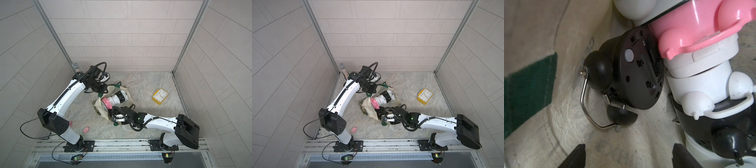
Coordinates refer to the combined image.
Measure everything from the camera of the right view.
hand-frame displacement to the separate black clock seen at (636, 73) - 6 millimetres to the right / 27 millimetres up / 57 millimetres forward
